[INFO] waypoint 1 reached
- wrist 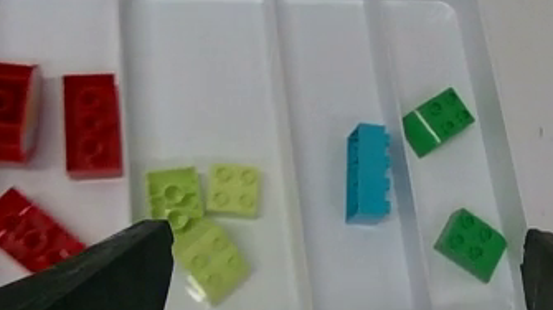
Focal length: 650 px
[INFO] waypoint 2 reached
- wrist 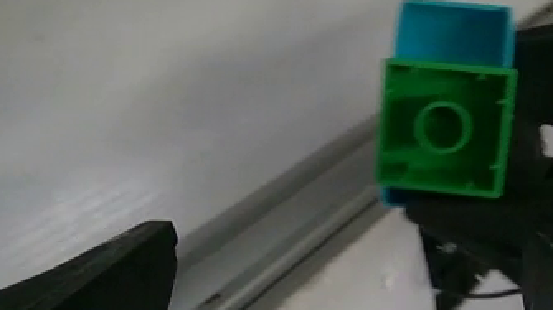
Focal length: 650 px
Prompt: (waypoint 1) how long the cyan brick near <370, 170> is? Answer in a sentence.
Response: Along its longest axis, the cyan brick near <370, 170> measures 6.8 cm.

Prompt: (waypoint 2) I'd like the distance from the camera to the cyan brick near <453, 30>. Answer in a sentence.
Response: The scene depth at the cyan brick near <453, 30> is 18.4 cm.

